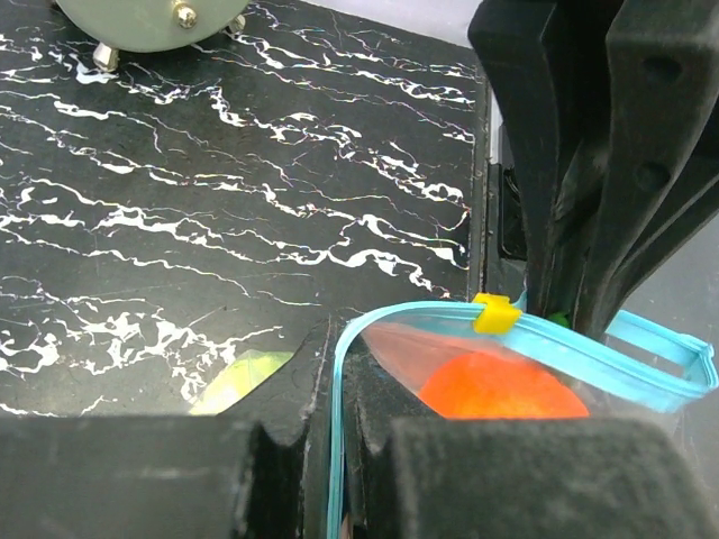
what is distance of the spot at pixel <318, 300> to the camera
That's 41.3 cm.
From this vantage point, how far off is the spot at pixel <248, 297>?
That's 39.9 cm.
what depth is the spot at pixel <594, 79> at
Estimated at 13.8 cm.
